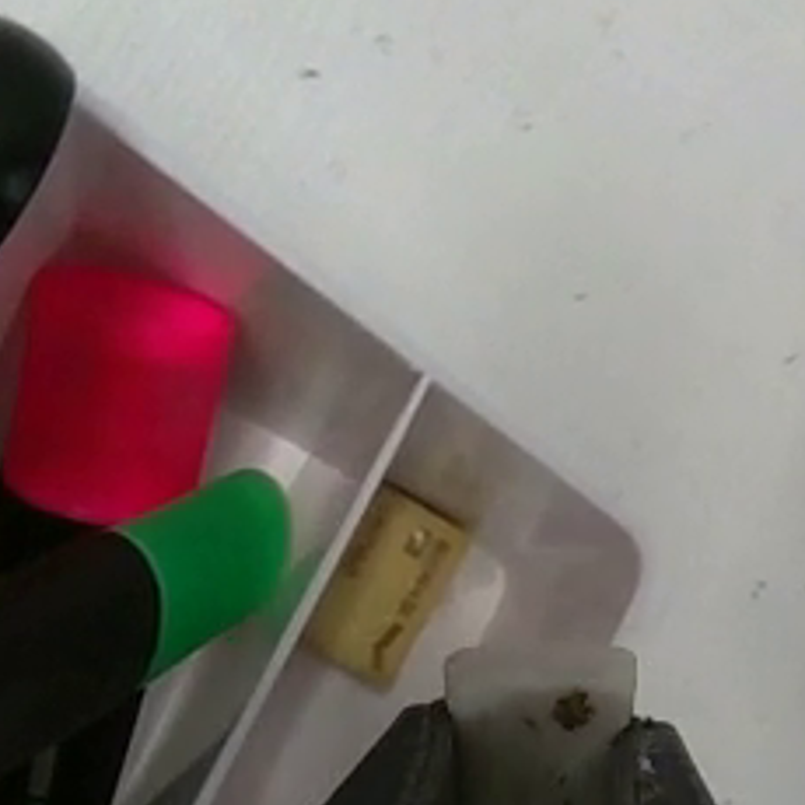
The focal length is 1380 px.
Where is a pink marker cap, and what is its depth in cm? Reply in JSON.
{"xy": [124, 369], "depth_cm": 18.2}
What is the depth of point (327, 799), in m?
0.115
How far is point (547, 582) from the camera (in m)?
0.259
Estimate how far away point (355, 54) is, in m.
0.266
